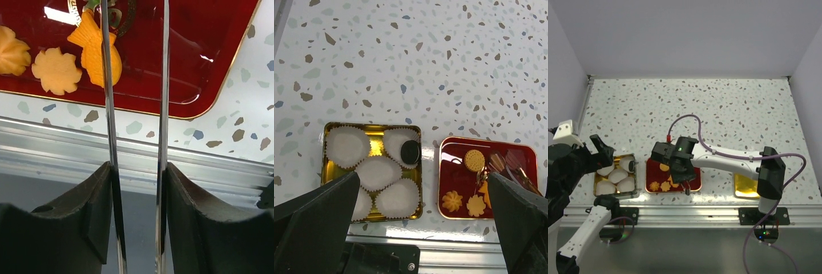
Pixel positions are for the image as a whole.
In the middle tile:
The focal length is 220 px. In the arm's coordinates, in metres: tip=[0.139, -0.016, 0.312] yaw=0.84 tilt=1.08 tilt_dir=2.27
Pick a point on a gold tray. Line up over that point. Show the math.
Gold tray: pixel (378, 146)
Where the gripper would land: (389, 184)
Offset right in the picture ≈ -0.022 m
Offset up in the picture ≈ 0.070 m
Picture right, in the arm's axes = (cos(yaw), sin(yaw)) = (cos(0.84), sin(0.84)) = (0.667, 0.745)
Picture up, in the arm's axes = (-sin(yaw), cos(yaw)) = (-0.745, 0.667)
Move = offset right × picture right + offset up × picture up = -0.022 × (0.667, 0.745) + 0.070 × (-0.745, 0.667) = (-0.067, 0.030) m
Target = tip + move = (0.139, -0.016) + (-0.067, 0.030) = (0.072, 0.014) m
Length of the move = √((-0.067)² + 0.030²) = 0.073 m
Already lined up (within 0.02 m)? 0.073 ≥ 0.02, so no
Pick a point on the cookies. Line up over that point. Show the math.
Cookies: pixel (475, 160)
Where the gripper would land: (389, 184)
Offset right in the picture ≈ 0.183 m
Offset up in the picture ≈ 0.052 m
Picture right, in the arm's axes = (cos(yaw), sin(yaw)) = (cos(0.84), sin(0.84)) = (0.667, 0.745)
Picture up, in the arm's axes = (-sin(yaw), cos(yaw)) = (-0.745, 0.667)
Move = offset right × picture right + offset up × picture up = 0.183 × (0.667, 0.745) + 0.052 × (-0.745, 0.667) = (0.083, 0.171) m
Target = tip + move = (0.139, -0.016) + (0.083, 0.171) = (0.222, 0.155) m
Length of the move = √(0.083² + 0.171²) = 0.190 m
Already lined up (within 0.02 m)? 0.190 ≥ 0.02, so no
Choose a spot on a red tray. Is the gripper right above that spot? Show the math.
Red tray: pixel (463, 189)
Where the gripper would land: (389, 184)
Offset right in the picture ≈ 0.157 m
Offset up in the picture ≈ -0.009 m
Picture right, in the arm's axes = (cos(yaw), sin(yaw)) = (cos(0.84), sin(0.84)) = (0.667, 0.745)
Picture up, in the arm's axes = (-sin(yaw), cos(yaw)) = (-0.745, 0.667)
Move = offset right × picture right + offset up × picture up = 0.157 × (0.667, 0.745) + (-0.009) × (-0.745, 0.667) = (0.111, 0.111) m
Target = tip + move = (0.139, -0.016) + (0.111, 0.111) = (0.250, 0.095) m
Length of the move = √(0.111² + 0.111²) = 0.157 m
Lined up (within 0.02 m)? 0.157 ≥ 0.02, so no
